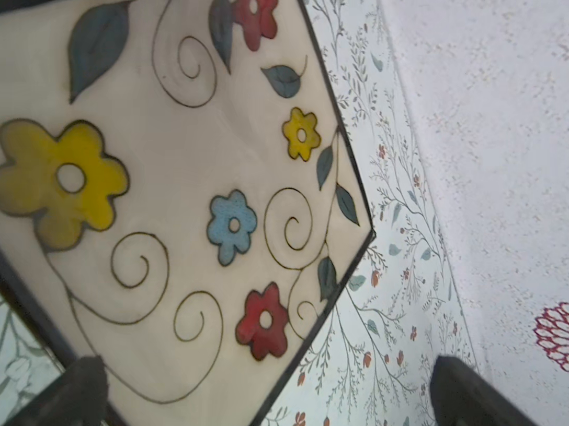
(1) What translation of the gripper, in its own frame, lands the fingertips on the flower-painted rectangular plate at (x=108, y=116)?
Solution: 6.6 cm left / 4.2 cm up / 8.3 cm forward
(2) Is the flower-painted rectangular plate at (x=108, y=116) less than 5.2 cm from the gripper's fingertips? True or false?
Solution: false
